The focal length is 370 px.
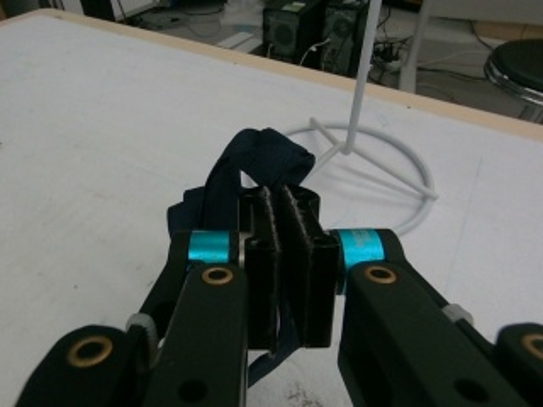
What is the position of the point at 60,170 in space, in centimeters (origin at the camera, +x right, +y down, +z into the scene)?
(-17.4, -2.7, 28.8)

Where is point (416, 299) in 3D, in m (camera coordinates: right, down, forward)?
(0.024, 0.016, 0.065)

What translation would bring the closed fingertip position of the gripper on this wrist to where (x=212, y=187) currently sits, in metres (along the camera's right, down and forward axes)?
(-0.020, -0.012, 0.023)

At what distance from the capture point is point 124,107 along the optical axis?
35.9 centimetres

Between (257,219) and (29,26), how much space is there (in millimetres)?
640

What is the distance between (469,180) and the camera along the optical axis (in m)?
0.292

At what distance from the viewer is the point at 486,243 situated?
9.76 inches

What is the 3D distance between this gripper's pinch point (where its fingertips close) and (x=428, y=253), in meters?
0.163

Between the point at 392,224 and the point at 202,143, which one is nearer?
the point at 392,224

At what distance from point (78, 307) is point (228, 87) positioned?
0.274 meters

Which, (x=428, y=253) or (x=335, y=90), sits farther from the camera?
(x=335, y=90)

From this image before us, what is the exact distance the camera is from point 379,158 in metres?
0.307

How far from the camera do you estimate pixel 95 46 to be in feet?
1.551

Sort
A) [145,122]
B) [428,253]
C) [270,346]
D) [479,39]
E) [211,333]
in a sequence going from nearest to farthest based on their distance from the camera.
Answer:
[211,333], [270,346], [428,253], [145,122], [479,39]

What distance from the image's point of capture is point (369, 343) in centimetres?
6.4

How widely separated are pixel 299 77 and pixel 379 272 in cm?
37.2

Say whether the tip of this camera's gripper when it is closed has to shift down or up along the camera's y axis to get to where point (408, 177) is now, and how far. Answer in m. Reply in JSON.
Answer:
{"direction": "up", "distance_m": 0.025}

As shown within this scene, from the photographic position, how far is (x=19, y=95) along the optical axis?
37.6 centimetres

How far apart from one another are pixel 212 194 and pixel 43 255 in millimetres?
160

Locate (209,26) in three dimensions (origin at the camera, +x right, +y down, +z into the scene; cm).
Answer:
(-40.0, -114.0, 233.3)

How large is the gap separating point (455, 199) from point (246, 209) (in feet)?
0.727

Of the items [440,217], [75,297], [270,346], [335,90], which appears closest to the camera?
[270,346]

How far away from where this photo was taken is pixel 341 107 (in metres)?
0.365

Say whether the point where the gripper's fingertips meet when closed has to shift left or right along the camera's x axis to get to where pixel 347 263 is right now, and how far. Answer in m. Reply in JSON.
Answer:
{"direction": "right", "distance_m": 0.018}

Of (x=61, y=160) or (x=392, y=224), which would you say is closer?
(x=392, y=224)

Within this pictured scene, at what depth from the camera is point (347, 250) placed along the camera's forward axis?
3.36 inches

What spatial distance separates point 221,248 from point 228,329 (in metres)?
0.030
